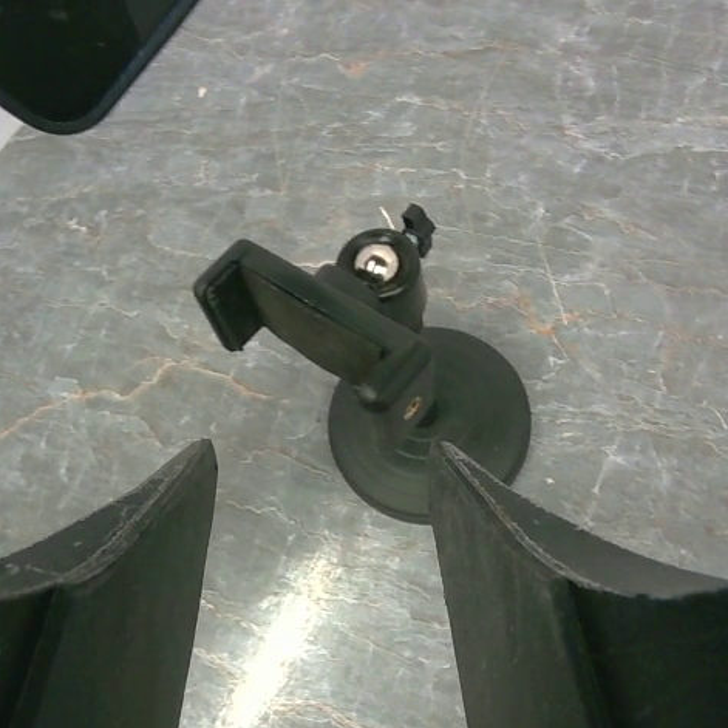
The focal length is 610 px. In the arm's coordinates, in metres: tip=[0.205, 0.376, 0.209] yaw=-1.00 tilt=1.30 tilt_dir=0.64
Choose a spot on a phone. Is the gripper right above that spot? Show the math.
Phone: at (39, 54)
Spot straight below the gripper: (414, 557)
Gap right in the picture ≈ -0.047 m
Gap up in the picture ≈ 0.078 m
Picture right, in the arm's axes = (cos(yaw), sin(yaw)) = (cos(-1.00), sin(-1.00)) = (0.540, -0.841)
Picture up, in the arm's axes = (-sin(yaw), cos(yaw)) = (0.841, 0.540)
Move = gap right × picture right + gap up × picture up = -0.047 × (0.540, -0.841) + 0.078 × (0.841, 0.540) = (0.040, 0.082) m
New position = tip + move = (0.205, 0.376) + (0.040, 0.082) = (0.245, 0.458) m
Length of the move = √(0.040² + 0.082²) = 0.091 m
Lined up (within 0.02 m)? 0.091 ≥ 0.02, so no
